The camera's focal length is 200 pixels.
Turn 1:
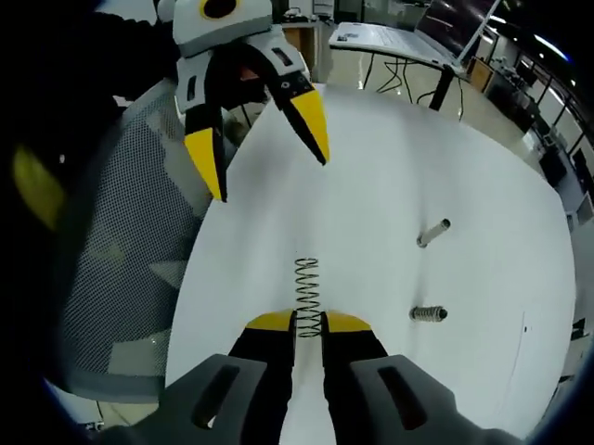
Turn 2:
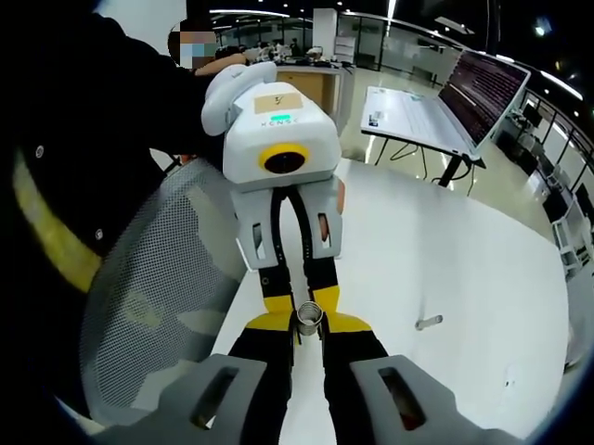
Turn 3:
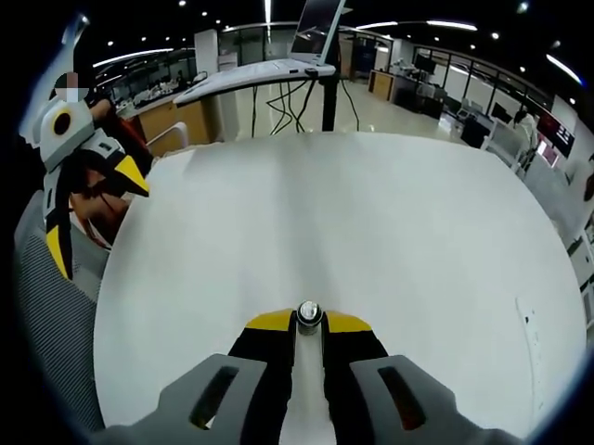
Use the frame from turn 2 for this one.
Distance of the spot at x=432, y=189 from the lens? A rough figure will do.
41 cm
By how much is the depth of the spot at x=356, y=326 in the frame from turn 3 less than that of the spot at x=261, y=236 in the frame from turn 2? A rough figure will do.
6 cm
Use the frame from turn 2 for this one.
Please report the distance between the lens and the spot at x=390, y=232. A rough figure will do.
34 cm
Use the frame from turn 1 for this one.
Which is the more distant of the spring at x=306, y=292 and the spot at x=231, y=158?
the spot at x=231, y=158
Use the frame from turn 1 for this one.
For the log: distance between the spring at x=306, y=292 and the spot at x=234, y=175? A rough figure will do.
19 cm
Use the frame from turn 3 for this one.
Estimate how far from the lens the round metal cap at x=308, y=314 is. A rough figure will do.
12 cm
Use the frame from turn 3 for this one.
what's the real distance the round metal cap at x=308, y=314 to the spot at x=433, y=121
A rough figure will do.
481 cm
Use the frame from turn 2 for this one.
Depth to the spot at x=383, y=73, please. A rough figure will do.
387 cm
